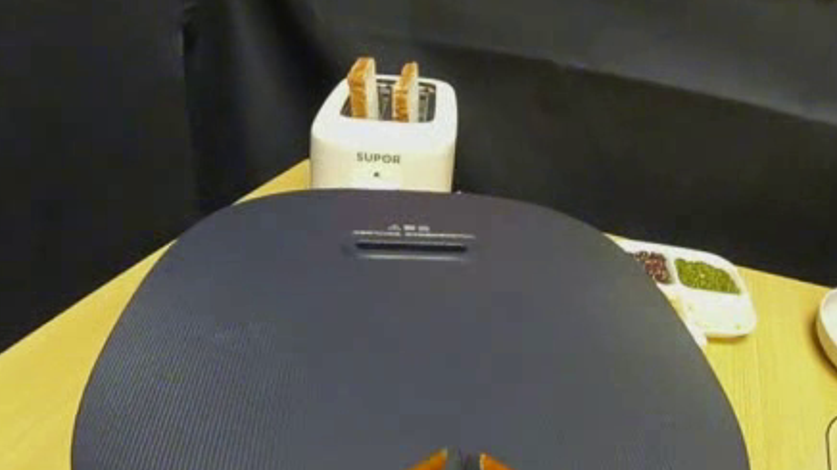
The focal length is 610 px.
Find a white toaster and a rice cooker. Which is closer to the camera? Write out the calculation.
White toaster: pixel (384, 129), depth ≈ 48.5 cm
Rice cooker: pixel (413, 378), depth ≈ 18.0 cm
Depths: 18.0 < 48.5
Closer to the camera: rice cooker
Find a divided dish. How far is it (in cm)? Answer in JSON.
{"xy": [688, 279], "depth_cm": 59.2}
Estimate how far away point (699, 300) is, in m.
0.555
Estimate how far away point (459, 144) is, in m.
0.773
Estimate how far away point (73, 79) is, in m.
0.656
